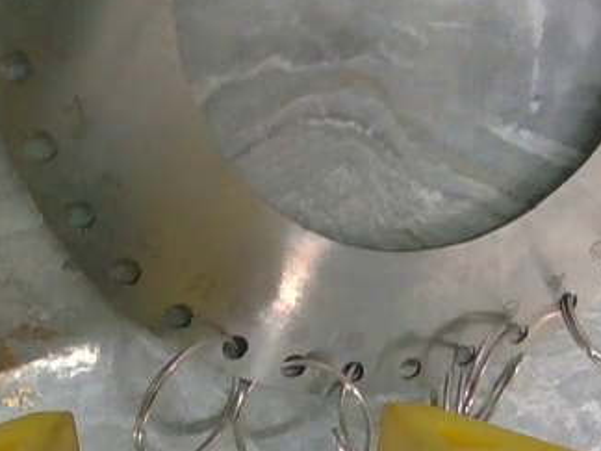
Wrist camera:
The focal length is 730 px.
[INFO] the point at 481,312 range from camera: 5.5 in
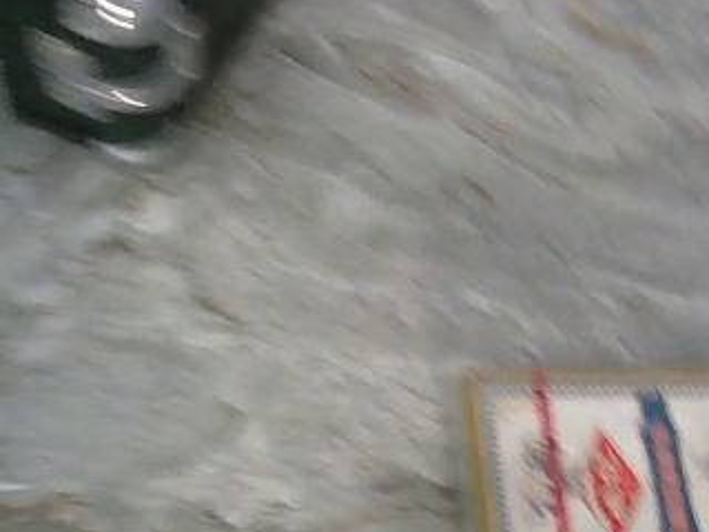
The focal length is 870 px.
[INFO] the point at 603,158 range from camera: 10.6 in
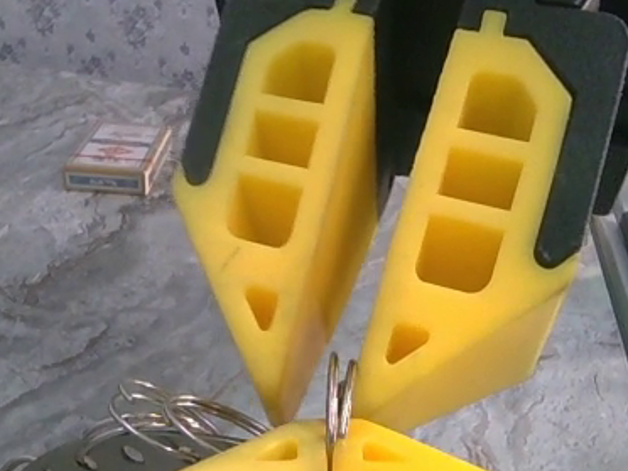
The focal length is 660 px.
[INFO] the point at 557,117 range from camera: 3.8 in
